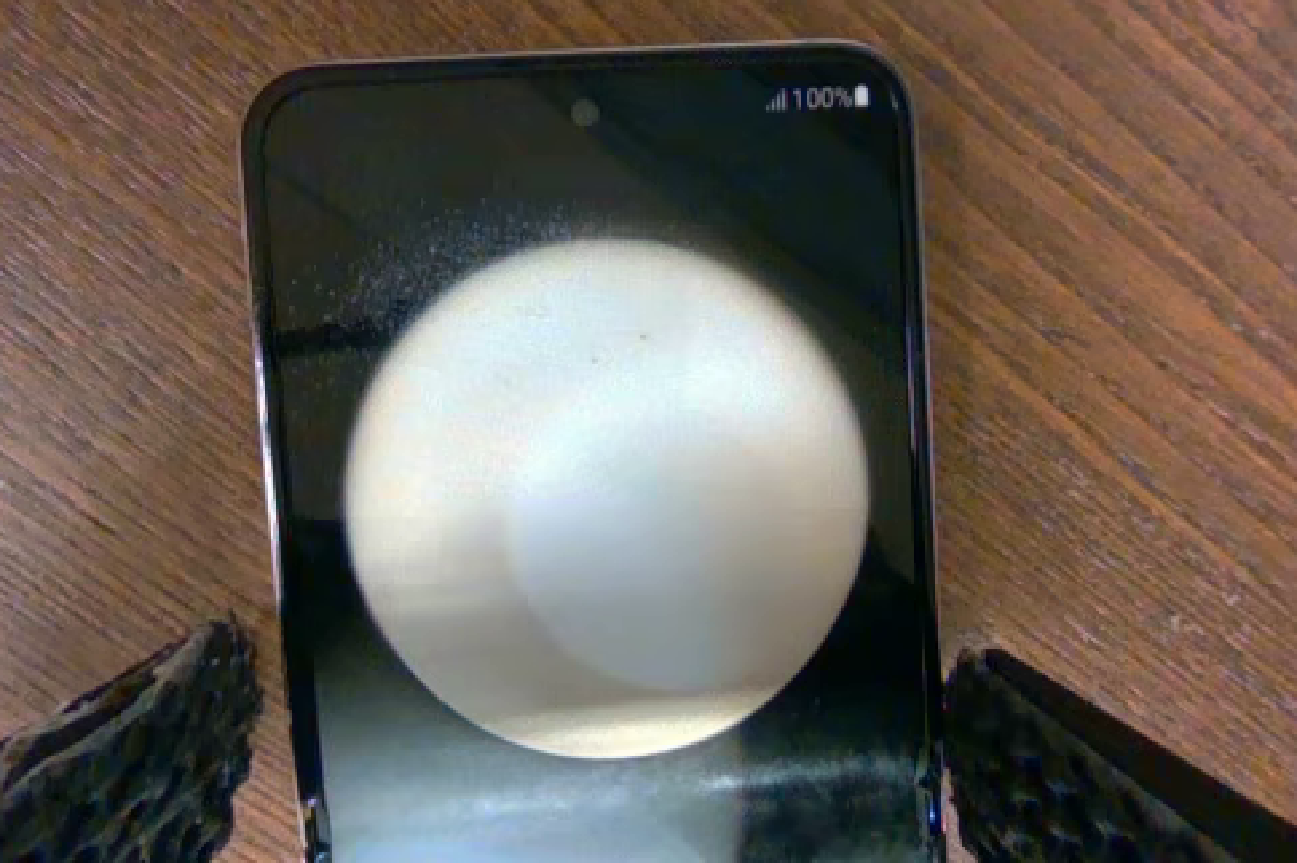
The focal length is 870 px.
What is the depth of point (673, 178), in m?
0.10
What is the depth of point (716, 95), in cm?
9.5
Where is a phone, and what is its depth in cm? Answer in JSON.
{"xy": [588, 245], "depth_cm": 9.4}
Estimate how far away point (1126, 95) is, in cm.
10.7
